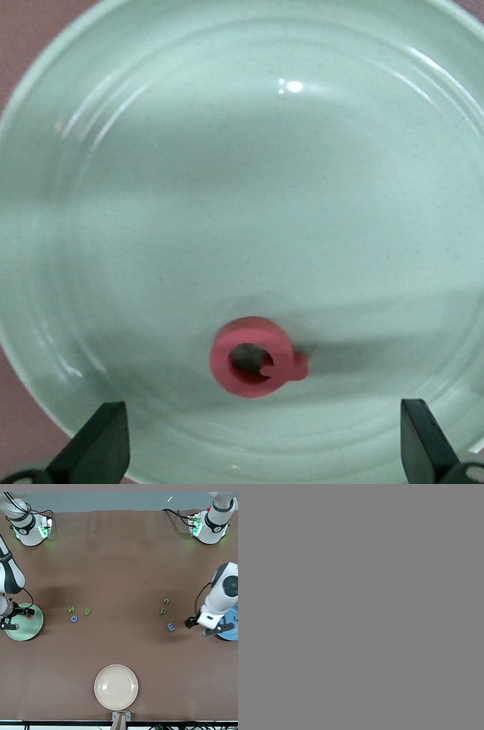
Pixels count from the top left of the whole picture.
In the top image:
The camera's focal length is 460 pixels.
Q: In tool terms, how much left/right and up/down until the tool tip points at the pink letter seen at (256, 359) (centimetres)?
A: left by 0.4 centimetres and up by 1.1 centimetres
